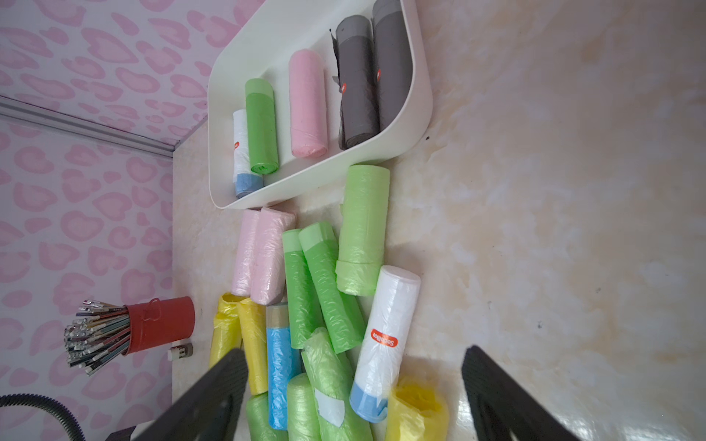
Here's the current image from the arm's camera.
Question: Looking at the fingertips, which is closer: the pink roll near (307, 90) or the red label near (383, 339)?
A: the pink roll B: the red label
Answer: B

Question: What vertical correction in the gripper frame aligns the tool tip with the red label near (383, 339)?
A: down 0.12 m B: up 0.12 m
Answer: A

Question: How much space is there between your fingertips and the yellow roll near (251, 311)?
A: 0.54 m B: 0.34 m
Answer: B

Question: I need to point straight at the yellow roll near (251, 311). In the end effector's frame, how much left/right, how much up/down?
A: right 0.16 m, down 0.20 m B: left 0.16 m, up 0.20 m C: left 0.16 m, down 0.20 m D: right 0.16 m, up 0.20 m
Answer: C

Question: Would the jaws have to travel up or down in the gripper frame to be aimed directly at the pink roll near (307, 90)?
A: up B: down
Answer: A

